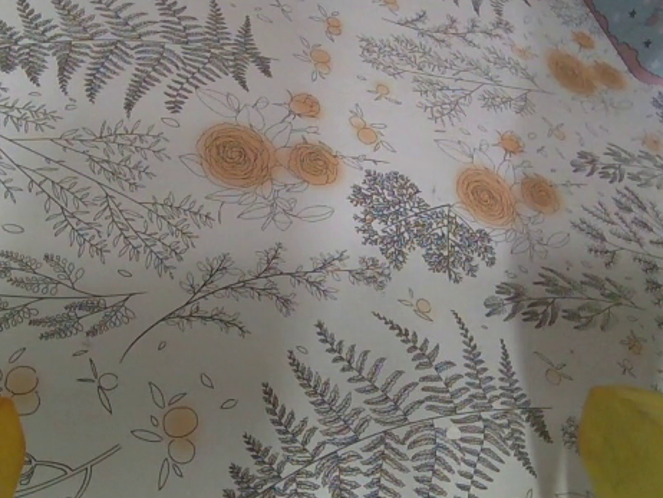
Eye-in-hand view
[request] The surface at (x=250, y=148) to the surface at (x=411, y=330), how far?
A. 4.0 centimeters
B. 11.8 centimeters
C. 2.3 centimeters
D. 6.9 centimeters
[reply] B
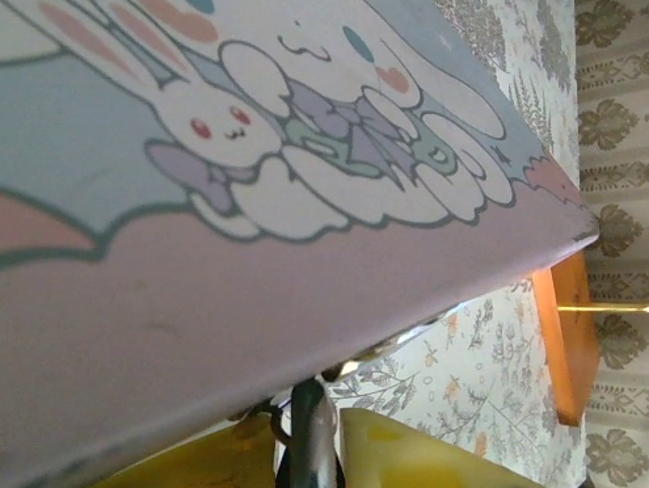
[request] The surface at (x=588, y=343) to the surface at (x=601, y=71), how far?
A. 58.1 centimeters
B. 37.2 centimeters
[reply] B
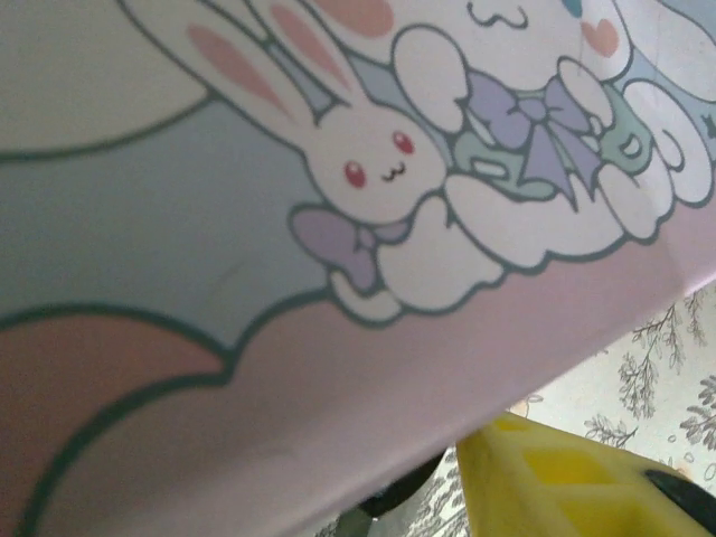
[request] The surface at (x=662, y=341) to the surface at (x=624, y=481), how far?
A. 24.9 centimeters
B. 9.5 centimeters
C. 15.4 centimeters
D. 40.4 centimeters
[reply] C
